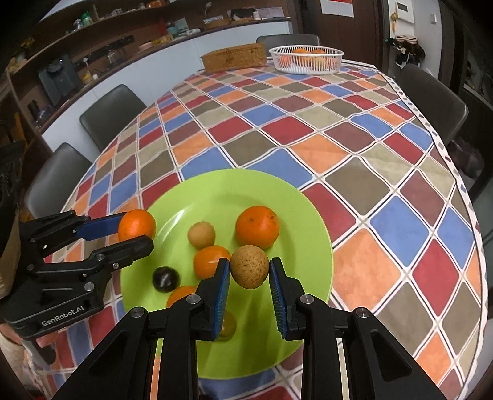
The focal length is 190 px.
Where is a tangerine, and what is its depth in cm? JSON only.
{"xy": [257, 227], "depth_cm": 15.7}
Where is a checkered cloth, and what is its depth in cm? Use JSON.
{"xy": [308, 129], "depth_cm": 27.9}
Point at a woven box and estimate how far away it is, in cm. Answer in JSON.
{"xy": [234, 57], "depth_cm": 55.7}
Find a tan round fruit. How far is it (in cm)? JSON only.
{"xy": [201, 234], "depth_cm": 17.4}
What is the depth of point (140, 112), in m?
0.853
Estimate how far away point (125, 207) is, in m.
0.261
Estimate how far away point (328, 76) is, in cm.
43.3
